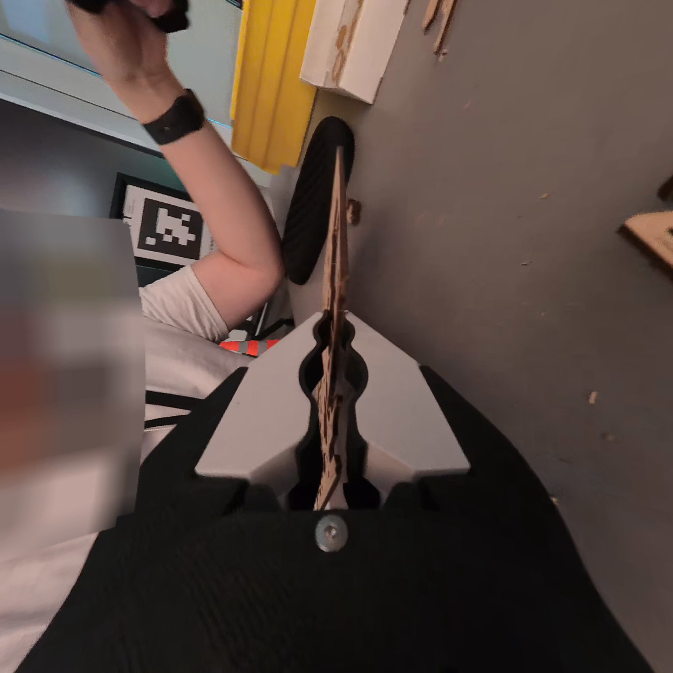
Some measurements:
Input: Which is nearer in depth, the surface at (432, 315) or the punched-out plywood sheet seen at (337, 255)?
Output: The punched-out plywood sheet seen at (337, 255).
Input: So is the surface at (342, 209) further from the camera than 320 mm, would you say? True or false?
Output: False.
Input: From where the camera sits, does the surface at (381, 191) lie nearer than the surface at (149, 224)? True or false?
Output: True.
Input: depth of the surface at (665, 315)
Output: Around 80 mm.
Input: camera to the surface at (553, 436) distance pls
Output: Around 102 mm.
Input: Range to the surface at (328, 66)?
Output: Around 357 mm.
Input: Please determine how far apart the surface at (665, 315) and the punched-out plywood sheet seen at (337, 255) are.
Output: Around 108 mm.
